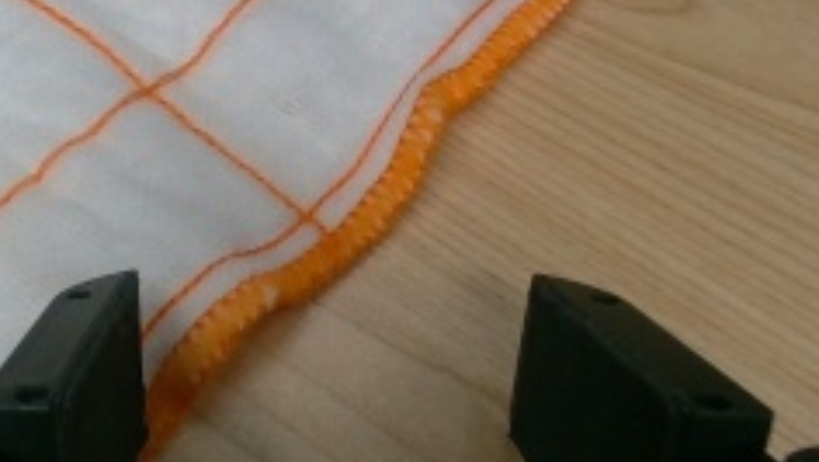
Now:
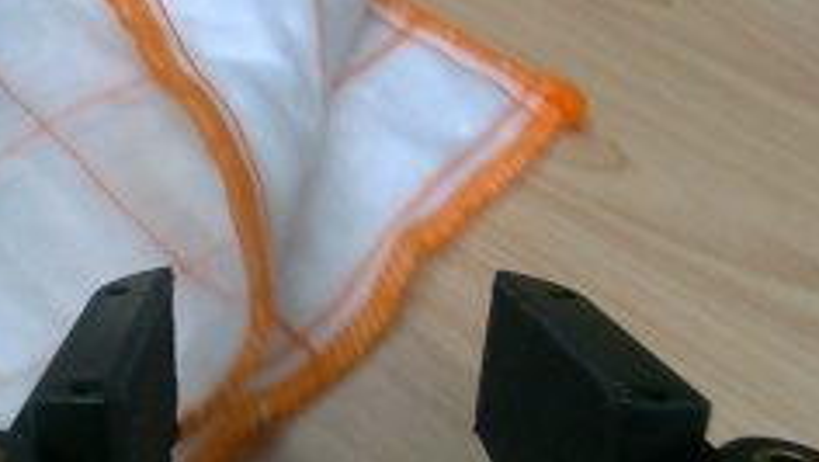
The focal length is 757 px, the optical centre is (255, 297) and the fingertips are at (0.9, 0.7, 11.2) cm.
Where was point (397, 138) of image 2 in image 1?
out of view
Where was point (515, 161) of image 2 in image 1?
[555, 2]
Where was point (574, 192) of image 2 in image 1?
[629, 39]
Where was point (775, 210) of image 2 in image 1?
out of view
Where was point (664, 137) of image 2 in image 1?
out of view
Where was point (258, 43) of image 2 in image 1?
out of view
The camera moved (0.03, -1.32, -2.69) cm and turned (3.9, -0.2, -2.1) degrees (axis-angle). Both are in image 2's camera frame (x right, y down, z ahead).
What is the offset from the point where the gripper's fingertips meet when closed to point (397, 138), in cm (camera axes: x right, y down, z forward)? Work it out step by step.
Same point in image 1: out of view, so can't triangulate
Estimated depth ≈ 17.8 cm
Right of the camera = (x − centre x) × depth / focal length = (397 − 255) × 17.8 / 757 = 3.3 cm
Down from the camera = (y − centre y) × depth / focal length = (138 − 297) × 17.8 / 757 = -3.7 cm
Offset = (right, down, depth) − fingertips = (3.3, -3.7, 17.8) − (0.9, 0.7, 11.2) = (2.4, -4.4, 6.6) cm
Between the fingers? no
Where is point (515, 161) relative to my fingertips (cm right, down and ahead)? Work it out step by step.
Same point in image 1: (555, 2)
Lens distortion: small
Without the rotation = (555, 2) rotated by (-3.9, 0.2, 2.1) degrees = (561, 70)
Parallax in y = 70 − 161 = -91 px
Pixels from centre = 70 − 297 = -227 px
Depth = (focal length × move down − pixels from centre × move ahead) / parallax = (757 × (-1.32) − (-227) × (-2.69)) / (-91) = (-999.24 − 610.63) / (-91) = -1609.87 / (-91) = 17.7 cm
Right of the camera = (x − centre x) × depth / focal length = (515 − 255) × 17.7 / 757 = 6.1 cm
Down from the camera = (y − centre y) × depth / focal length = (161 − 297) × 17.7 / 757 = -3.2 cm
Offset = (right, down, depth) − fingertips = (6.1, -3.2, 17.7) − (0.9, 0.7, 11.2) = (5.2, -3.9, 6.5) cm
Between the fingers? no
